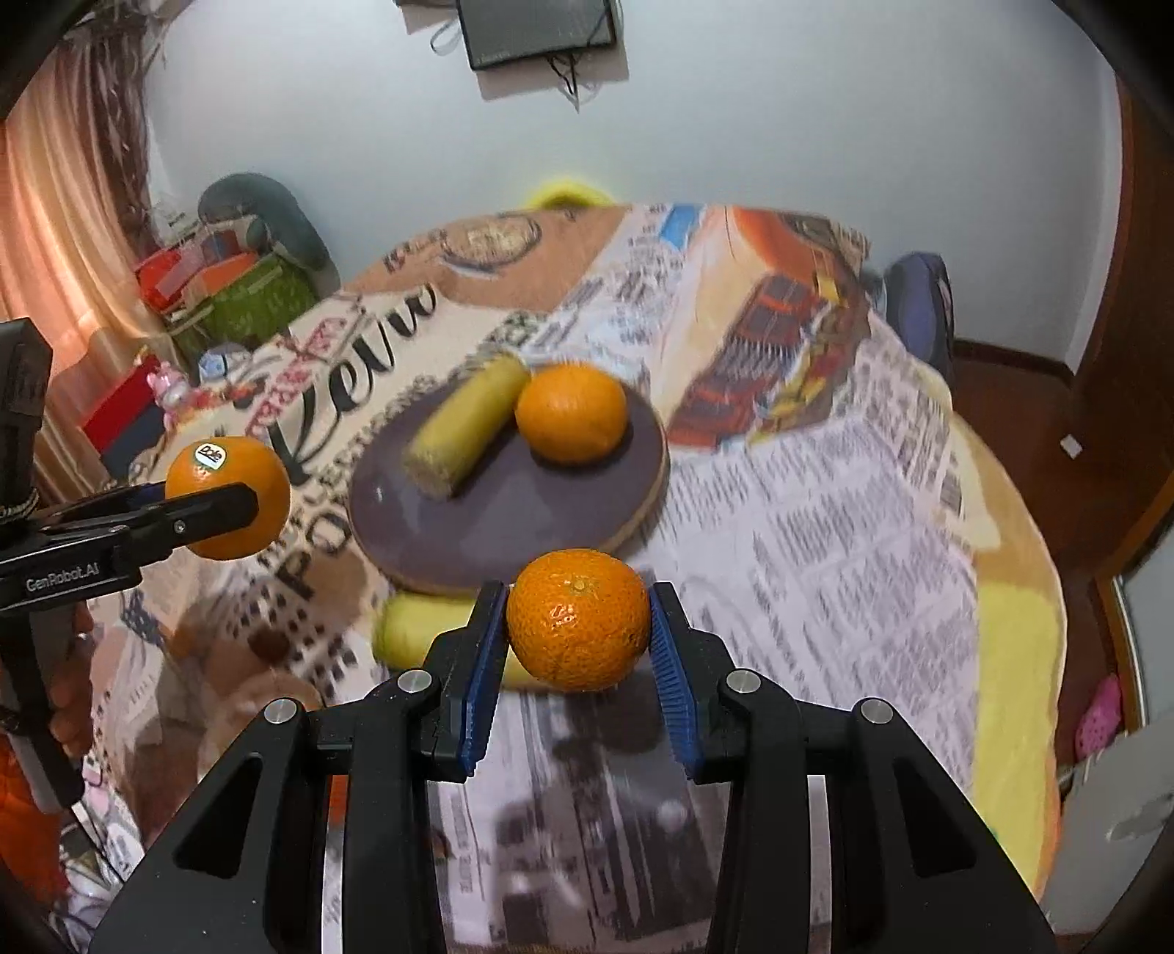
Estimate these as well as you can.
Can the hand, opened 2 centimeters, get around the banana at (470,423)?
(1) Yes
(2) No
2
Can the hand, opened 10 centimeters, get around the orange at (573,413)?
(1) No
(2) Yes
2
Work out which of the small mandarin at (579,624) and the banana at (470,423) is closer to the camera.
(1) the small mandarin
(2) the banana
1
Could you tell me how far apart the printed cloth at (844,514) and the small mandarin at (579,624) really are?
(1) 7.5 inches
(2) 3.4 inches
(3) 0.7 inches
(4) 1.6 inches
1
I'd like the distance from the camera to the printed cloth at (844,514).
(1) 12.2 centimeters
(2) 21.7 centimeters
2
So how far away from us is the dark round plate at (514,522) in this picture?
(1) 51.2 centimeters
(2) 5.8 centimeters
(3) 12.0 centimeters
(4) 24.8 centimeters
4
